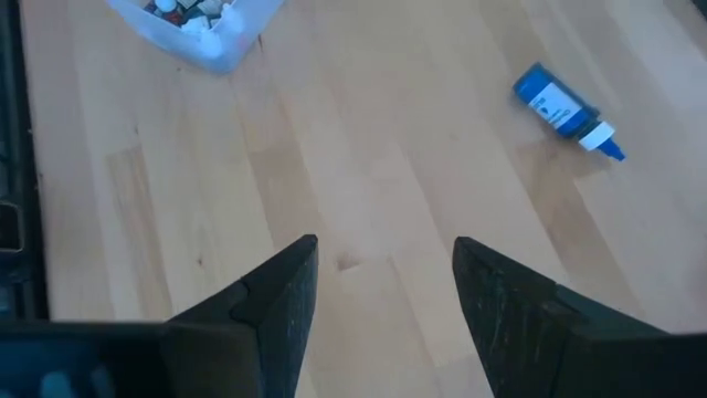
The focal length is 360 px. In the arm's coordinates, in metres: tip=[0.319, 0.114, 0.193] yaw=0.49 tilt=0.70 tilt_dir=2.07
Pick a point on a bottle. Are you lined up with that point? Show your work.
Bottle: at (541, 90)
Spot straight below the gripper: (367, 301)
Offset right in the picture ≈ 0.166 m
Offset up in the picture ≈ 0.187 m
Picture right, in the arm's axes = (cos(yaw), sin(yaw)) = (cos(0.49), sin(0.49)) = (0.882, 0.471)
Picture up, in the arm's axes = (-sin(yaw), cos(yaw)) = (-0.471, 0.882)
Move = offset right · picture right + offset up · picture up = 0.166 · (0.882, 0.471) + 0.187 · (-0.471, 0.882) = (0.058, 0.243) m
New position = tip + move = (0.319, 0.114) + (0.058, 0.243) = (0.377, 0.357) m
Length of the move = √(0.058² + 0.243²) = 0.250 m
Lined up (within 0.02 m)? 0.250 ≥ 0.02, so no
